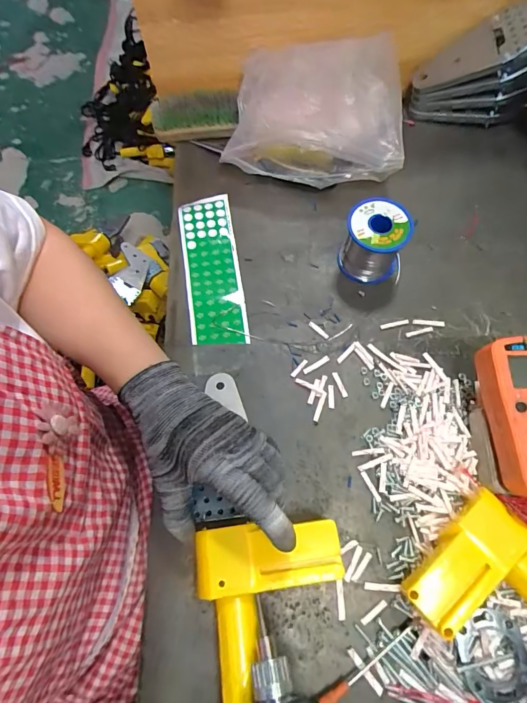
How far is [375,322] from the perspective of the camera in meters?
0.429

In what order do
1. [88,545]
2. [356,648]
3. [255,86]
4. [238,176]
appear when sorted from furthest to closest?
[238,176] → [255,86] → [356,648] → [88,545]

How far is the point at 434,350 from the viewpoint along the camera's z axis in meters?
0.416

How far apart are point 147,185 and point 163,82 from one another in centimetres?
113.3

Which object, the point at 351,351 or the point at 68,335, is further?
the point at 351,351

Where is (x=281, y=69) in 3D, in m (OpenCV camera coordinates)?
(0.021, -0.329, 0.459)

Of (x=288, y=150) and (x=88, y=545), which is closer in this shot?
(x=88, y=545)

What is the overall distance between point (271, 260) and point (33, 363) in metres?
0.272

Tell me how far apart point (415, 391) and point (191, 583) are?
273mm

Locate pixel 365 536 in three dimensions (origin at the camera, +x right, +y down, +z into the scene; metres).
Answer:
(0.090, 0.164, 0.350)

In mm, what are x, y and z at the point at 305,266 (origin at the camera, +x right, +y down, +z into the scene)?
(48, -98, 453)

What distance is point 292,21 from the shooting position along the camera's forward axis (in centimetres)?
46.5

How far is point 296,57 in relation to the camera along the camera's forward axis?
1.511ft

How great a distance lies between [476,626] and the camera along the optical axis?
0.310 meters

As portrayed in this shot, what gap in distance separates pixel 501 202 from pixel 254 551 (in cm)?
48.4

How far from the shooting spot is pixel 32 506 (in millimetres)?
237

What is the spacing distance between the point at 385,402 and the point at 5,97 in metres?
2.315

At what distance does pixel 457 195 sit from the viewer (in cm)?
49.0

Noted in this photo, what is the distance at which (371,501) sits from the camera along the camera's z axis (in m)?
0.360

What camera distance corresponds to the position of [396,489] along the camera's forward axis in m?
0.359

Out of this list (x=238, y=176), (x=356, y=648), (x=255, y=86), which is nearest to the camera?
(x=356, y=648)

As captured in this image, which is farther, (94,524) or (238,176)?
(238,176)

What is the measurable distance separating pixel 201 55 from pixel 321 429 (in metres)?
0.463
